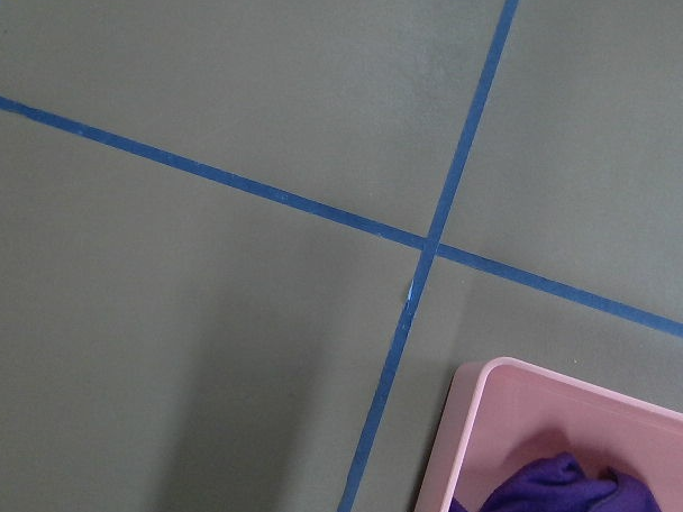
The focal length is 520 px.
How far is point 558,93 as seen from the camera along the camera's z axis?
0.413 metres

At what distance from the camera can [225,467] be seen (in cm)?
38.1

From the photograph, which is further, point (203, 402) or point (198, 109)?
point (198, 109)

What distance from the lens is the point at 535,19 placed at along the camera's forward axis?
0.421 metres

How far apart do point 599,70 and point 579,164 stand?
0.080 metres

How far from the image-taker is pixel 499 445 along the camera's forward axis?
0.377 m

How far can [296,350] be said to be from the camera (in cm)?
39.1

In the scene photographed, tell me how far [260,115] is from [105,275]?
0.568 feet

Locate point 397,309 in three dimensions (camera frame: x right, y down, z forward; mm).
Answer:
(42, 41, 394)

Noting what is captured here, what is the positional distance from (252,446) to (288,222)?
0.169 meters

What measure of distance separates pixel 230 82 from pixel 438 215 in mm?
196

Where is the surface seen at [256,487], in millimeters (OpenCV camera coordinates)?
(-62, 170, 379)

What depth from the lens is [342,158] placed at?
1.340 ft

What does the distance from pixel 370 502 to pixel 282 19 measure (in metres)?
0.381

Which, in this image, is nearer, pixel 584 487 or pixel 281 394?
pixel 584 487

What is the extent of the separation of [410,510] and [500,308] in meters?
0.162

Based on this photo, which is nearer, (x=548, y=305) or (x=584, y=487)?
(x=584, y=487)

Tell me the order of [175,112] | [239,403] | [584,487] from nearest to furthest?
[584,487], [239,403], [175,112]

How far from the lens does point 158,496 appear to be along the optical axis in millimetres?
379

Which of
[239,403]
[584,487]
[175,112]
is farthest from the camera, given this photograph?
[175,112]

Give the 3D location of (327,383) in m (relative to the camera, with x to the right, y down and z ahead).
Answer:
(-0.011, 0.095, 0.388)

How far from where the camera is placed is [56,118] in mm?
415

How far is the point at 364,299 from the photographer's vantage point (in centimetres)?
39.5
